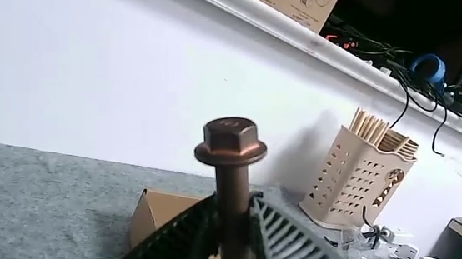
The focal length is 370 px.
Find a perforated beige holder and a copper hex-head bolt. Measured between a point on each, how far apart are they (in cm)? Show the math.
Perforated beige holder: at (359, 175), depth ≈ 59.6 cm
Copper hex-head bolt: at (230, 147), depth ≈ 10.8 cm
Offset in the image plane ≈ 19.3 cm
Depth offset = 59.6 − 10.8 = 48.8 cm
Distance = √(offset in the image plane² + depth offset²) = √(19.3² + 48.8²) = 52.5 cm
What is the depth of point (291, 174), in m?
0.692
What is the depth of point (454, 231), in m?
1.157
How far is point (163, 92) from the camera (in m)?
0.488
